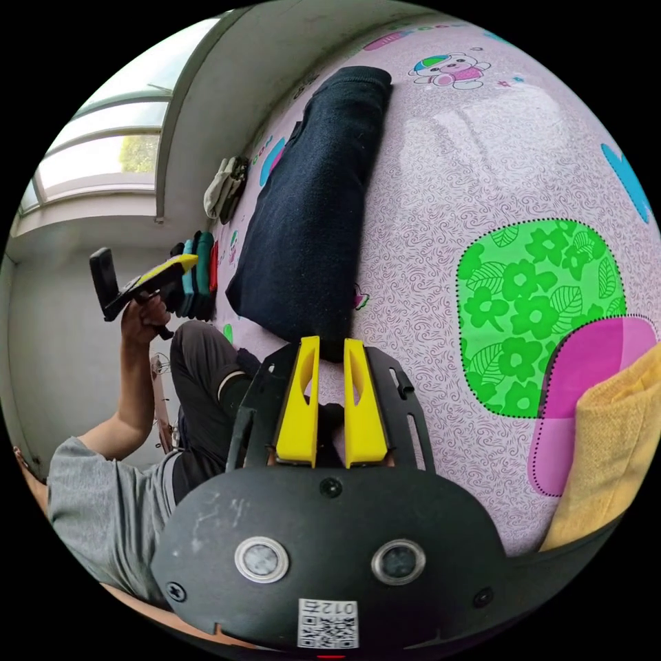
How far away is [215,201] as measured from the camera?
0.60 meters

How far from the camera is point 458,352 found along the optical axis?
0.13 metres

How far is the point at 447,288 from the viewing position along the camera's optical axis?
13.7 centimetres

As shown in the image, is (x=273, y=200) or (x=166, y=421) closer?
(x=273, y=200)

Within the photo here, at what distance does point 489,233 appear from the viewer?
0.10 metres

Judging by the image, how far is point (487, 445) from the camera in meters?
0.11

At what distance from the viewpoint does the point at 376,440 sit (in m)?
0.06

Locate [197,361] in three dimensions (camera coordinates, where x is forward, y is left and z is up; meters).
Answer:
(0.403, 0.322, -0.057)

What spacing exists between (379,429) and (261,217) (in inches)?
14.42

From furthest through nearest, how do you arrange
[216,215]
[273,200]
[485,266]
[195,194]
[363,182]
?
[195,194]
[216,215]
[273,200]
[363,182]
[485,266]

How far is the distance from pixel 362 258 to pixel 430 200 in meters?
0.09

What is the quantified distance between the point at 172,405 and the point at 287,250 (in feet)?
6.45

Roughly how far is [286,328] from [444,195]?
22.2 centimetres

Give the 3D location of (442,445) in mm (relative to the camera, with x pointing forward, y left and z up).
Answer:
(138, -100, -96)

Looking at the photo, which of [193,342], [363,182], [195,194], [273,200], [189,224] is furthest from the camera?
[189,224]

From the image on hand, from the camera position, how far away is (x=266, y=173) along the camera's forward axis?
1.409ft

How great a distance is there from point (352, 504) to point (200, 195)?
1.68 meters

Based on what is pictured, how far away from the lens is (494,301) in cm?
10.9

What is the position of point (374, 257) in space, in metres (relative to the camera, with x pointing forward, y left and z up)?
(0.187, -0.046, 0.083)

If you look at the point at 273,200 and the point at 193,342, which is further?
the point at 193,342

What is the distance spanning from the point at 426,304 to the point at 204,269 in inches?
41.05

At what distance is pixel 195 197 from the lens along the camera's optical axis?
960 mm

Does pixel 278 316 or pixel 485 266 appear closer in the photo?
pixel 485 266
